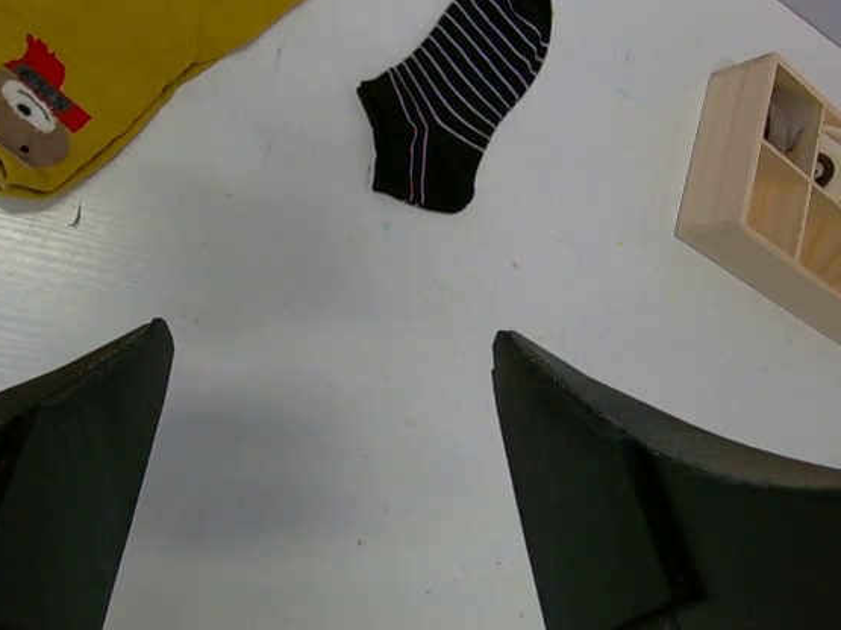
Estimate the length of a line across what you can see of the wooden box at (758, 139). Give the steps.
True size: about 19.7 cm
Edge pixels: (758, 58), (758, 290)
Apparent size = 290 - 58 = 232 px
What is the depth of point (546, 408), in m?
0.109
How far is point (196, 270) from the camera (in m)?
0.318
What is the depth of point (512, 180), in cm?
41.6
